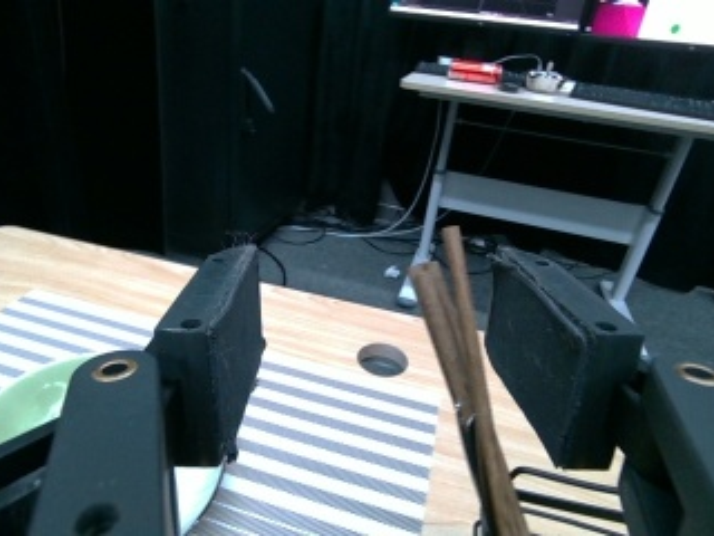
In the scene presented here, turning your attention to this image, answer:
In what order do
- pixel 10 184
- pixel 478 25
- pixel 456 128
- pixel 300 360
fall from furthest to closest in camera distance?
pixel 456 128, pixel 478 25, pixel 10 184, pixel 300 360

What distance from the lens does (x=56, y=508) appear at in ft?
0.150

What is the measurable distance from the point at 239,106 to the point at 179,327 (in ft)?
4.962

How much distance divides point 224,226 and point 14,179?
0.612 metres

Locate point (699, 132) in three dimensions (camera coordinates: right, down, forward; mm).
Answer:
(834, -329, 1211)

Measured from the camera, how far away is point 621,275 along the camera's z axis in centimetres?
177.1

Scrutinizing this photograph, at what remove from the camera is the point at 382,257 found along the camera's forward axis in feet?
6.536

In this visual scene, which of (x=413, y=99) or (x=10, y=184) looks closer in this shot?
(x=10, y=184)

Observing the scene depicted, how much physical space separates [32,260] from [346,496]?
47.7 centimetres

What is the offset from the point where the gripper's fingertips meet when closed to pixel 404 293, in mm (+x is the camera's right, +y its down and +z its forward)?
(164, 84, 1614)

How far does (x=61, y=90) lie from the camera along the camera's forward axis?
128.4cm

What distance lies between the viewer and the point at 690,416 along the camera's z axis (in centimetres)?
6.1

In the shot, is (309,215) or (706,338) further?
(309,215)

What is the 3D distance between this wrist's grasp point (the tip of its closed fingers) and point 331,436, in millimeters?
306

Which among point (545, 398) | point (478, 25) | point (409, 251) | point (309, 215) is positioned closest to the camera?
point (545, 398)

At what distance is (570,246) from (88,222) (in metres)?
1.856

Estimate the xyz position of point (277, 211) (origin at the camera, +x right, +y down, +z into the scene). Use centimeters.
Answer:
(-32.7, -23.4, 198.8)

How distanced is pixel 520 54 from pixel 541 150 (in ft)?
1.164

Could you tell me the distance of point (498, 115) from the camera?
1.813 metres

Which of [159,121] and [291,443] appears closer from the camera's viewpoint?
[291,443]

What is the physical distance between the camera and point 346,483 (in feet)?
1.161

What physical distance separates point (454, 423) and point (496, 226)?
1.852 metres

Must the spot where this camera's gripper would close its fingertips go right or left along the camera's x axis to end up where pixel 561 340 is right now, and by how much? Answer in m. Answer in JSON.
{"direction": "right", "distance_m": 0.029}

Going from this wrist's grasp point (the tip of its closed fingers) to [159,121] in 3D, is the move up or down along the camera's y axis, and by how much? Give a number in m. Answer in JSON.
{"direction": "up", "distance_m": 0.427}

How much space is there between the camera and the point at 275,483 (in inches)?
13.66

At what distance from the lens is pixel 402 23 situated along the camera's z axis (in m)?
1.810

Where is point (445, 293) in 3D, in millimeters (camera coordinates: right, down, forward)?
(39, 12, 220)
